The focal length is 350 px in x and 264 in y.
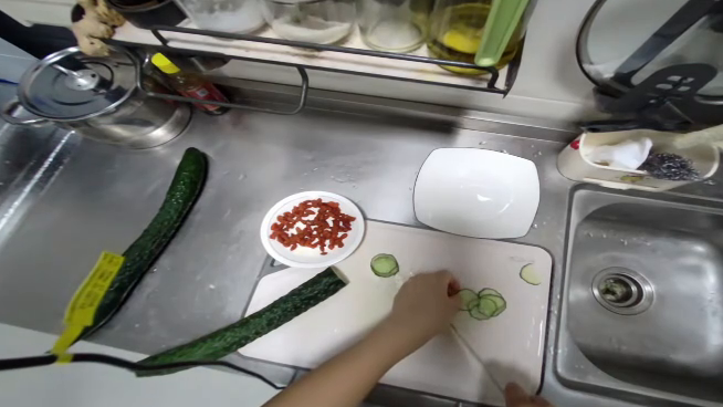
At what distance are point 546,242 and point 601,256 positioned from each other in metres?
0.282

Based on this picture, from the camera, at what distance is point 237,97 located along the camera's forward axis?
647 mm

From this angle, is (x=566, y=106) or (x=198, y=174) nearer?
(x=566, y=106)

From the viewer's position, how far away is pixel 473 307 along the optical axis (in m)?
0.472

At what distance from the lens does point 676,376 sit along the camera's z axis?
57.6cm

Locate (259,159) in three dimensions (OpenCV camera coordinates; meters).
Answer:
(-0.169, -0.098, 0.603)

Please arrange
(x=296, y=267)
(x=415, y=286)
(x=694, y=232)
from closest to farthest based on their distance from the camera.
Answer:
(x=415, y=286) → (x=296, y=267) → (x=694, y=232)

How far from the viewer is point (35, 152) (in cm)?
65.3

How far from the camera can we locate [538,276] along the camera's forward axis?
0.475 m

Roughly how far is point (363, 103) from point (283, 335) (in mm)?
470

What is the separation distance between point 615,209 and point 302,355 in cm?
63.6

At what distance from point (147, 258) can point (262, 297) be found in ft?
0.618

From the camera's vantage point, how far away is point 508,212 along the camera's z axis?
494 millimetres

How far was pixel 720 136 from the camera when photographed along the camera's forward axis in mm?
364

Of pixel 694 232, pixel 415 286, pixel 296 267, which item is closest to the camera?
pixel 415 286

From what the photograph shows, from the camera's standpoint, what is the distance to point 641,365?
0.594m

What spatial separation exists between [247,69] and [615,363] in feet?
3.050

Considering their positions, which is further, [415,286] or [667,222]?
[667,222]

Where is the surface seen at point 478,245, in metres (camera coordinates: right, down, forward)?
(0.171, 0.079, 0.499)

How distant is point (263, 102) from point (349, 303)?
1.571 feet

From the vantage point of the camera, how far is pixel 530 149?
544mm

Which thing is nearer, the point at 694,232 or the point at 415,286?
the point at 415,286

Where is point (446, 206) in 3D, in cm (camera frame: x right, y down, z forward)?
(12.9, 0.5, 51.7)
